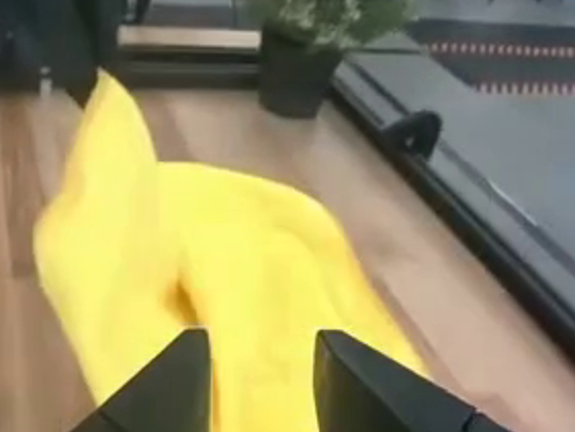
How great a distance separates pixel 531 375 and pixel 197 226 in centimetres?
24.2

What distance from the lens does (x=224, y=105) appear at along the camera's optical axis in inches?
27.36

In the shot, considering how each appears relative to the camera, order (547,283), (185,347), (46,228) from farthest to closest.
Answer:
1. (547,283)
2. (46,228)
3. (185,347)

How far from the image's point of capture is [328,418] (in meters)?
0.097

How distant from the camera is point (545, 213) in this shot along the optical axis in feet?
8.060

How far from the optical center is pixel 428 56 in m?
3.549

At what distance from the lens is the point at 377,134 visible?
0.673 meters

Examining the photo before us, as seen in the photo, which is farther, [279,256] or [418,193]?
[418,193]

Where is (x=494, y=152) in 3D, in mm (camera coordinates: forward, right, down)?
(2772, 806, -249)

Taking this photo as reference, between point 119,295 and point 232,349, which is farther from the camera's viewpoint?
point 232,349

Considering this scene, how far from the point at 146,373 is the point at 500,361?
1.357 ft

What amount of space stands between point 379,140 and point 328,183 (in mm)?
97

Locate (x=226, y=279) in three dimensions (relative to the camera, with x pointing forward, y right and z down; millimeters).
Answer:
(435, -41, 42)

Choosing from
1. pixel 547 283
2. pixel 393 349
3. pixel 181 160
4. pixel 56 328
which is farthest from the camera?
pixel 181 160

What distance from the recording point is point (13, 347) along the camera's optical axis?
0.368 meters

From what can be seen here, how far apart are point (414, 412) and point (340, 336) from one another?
28 millimetres

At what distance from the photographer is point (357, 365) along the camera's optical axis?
3.54 inches

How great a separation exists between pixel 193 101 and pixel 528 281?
0.366 meters

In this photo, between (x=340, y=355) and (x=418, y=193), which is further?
(x=418, y=193)

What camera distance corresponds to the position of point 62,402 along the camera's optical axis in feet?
1.134

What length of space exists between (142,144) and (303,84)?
39.3cm

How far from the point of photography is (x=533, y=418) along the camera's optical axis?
1.379ft

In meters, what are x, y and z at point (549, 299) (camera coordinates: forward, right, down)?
(0.501, 0.185, 0.061)
